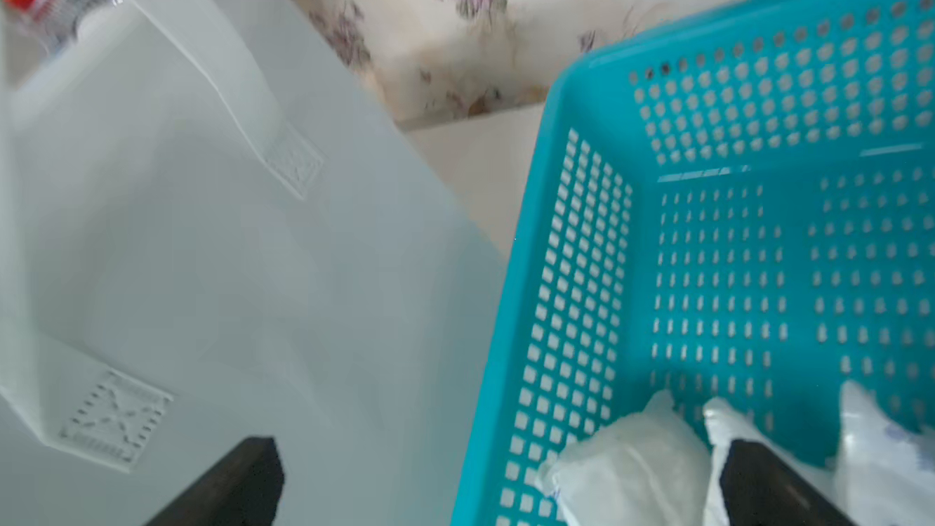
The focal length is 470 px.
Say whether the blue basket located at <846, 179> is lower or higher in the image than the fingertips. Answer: higher
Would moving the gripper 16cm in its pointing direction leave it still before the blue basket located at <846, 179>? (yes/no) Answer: yes
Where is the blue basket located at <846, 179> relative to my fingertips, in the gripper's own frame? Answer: 21.8cm right / 3.5cm down / 20.7cm forward
